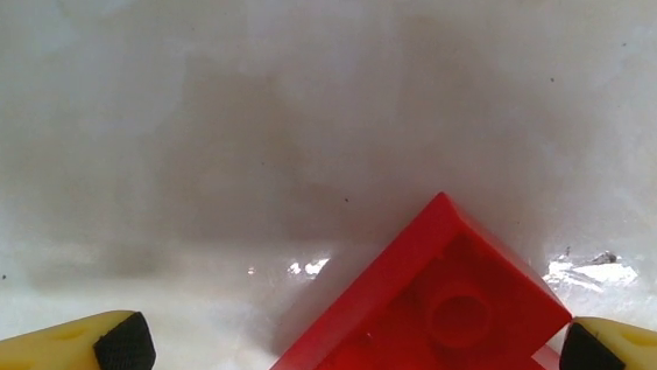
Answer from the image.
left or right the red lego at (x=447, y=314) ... right
